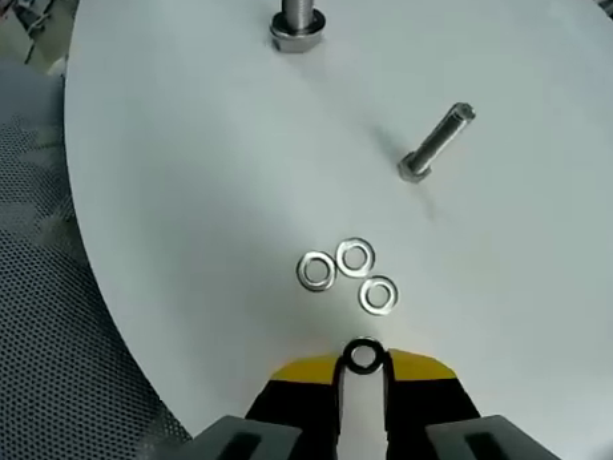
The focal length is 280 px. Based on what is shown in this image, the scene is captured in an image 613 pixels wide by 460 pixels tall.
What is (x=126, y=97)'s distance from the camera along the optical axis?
16.2cm

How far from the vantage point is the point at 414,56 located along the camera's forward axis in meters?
0.164

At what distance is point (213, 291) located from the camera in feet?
0.449

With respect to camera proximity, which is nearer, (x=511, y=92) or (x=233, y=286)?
(x=233, y=286)

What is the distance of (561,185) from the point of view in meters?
0.145

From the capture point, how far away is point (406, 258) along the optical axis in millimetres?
138

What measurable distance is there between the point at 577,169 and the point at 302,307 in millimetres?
242

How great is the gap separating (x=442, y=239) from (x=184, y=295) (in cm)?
14.1

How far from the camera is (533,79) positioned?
0.164 meters

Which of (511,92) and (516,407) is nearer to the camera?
(516,407)

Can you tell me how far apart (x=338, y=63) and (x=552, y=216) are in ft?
0.601

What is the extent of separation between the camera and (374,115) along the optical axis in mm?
154

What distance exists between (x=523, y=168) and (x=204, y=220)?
0.671 ft

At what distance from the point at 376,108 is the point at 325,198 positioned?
6.6 centimetres

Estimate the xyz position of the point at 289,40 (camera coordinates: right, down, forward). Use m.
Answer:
(-0.016, -0.122, 0.153)

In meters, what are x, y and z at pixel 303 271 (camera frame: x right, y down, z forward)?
(-0.001, 0.020, 0.138)

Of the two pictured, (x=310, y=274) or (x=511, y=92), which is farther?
(x=511, y=92)

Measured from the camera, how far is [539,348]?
0.125m

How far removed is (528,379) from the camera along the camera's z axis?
12.1 centimetres

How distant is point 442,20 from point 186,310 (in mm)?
288

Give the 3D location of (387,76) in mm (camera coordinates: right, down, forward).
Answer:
(50, -101, 160)
